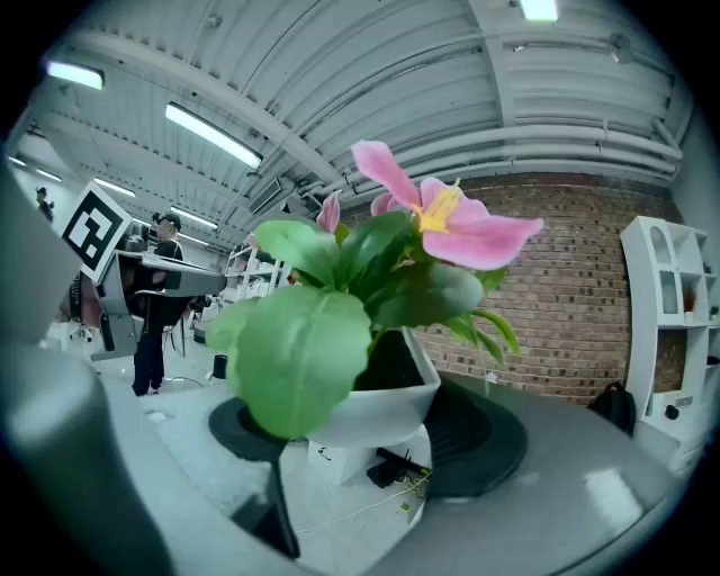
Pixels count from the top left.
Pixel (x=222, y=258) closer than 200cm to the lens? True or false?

false

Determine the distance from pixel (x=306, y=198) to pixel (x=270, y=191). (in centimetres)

approx. 60.3cm

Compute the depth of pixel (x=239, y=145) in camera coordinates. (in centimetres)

approx. 126.3cm

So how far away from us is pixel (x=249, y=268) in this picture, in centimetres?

approx. 213.6cm

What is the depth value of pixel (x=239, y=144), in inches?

approx. 49.5in

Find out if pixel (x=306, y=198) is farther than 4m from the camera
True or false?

false

